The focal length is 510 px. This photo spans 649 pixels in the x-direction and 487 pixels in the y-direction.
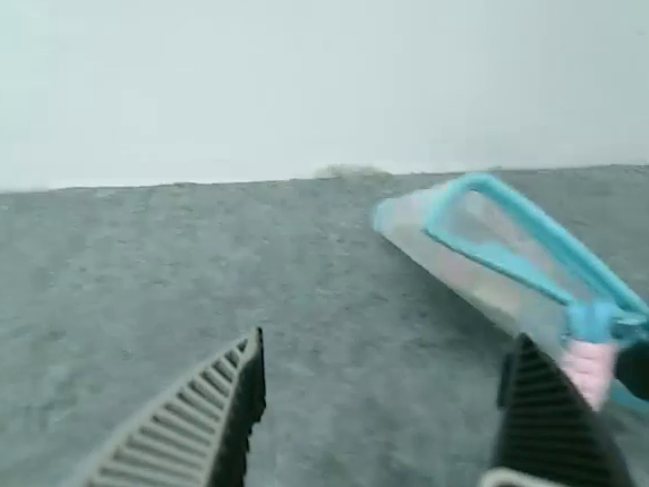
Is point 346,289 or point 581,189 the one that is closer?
point 346,289

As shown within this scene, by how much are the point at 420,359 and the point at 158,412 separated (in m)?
0.23

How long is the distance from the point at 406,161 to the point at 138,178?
0.27 meters

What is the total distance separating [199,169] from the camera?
501mm

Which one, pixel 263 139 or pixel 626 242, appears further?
pixel 263 139

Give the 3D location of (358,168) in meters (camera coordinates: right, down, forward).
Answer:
(0.032, -0.072, 0.487)

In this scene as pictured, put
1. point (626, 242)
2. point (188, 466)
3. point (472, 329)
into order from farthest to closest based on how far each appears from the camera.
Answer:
point (626, 242), point (472, 329), point (188, 466)

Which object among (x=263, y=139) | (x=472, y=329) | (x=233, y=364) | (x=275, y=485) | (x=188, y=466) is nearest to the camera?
(x=188, y=466)

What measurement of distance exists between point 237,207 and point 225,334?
142 mm

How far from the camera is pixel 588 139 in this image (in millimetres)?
527

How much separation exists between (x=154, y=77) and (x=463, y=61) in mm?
274

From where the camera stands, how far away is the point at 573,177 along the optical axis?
47.5 centimetres

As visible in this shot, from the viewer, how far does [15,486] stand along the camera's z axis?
25.2 cm

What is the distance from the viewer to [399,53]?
1.499 ft

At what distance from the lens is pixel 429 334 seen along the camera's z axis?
0.32 m

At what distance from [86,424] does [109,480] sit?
0.763 ft

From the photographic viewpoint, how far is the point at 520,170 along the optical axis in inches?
19.12

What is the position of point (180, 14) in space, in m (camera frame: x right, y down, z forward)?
(-0.116, -0.185, 0.417)

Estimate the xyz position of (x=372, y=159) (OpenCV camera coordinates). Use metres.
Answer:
(0.048, -0.085, 0.516)

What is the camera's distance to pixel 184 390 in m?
0.10

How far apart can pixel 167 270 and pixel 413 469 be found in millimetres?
222

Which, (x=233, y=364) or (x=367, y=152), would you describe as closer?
(x=233, y=364)

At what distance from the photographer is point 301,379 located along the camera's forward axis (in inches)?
11.76
